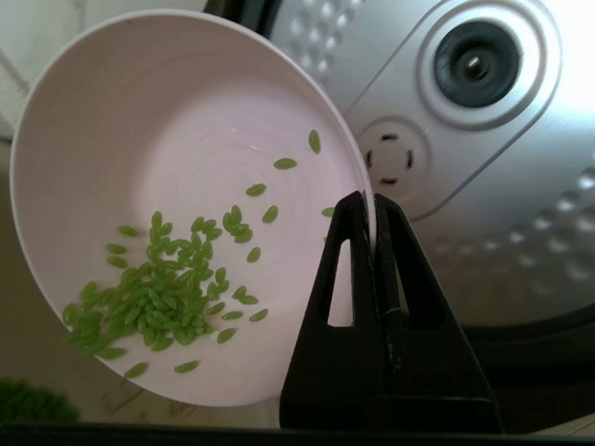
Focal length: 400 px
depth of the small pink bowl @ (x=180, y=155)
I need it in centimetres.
18.1cm
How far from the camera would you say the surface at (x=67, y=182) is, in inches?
6.7in
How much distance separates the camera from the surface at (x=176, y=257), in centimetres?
19.1cm
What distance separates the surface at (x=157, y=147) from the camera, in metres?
0.181m
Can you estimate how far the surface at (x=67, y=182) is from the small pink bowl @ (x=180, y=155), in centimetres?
4.5cm
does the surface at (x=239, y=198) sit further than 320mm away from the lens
no
